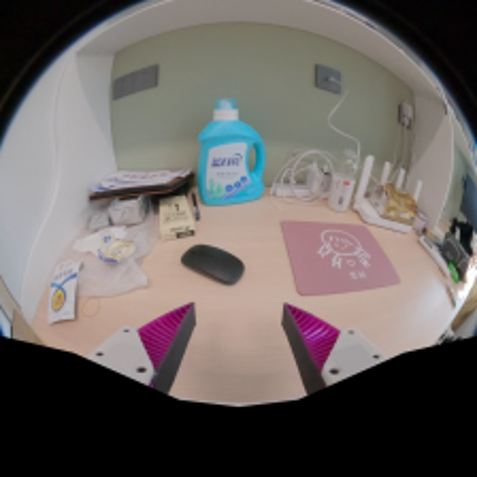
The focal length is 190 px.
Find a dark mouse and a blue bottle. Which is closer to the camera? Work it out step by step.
Dark mouse: at (218, 265), depth ≈ 30.1 cm
Blue bottle: at (224, 175), depth ≈ 43.7 cm
Comparison: 30.1 < 43.7
Closer to the camera: dark mouse
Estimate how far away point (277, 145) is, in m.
0.51
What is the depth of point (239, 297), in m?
0.27
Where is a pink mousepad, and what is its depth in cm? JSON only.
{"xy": [324, 258], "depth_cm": 33.8}
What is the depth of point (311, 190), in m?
0.52
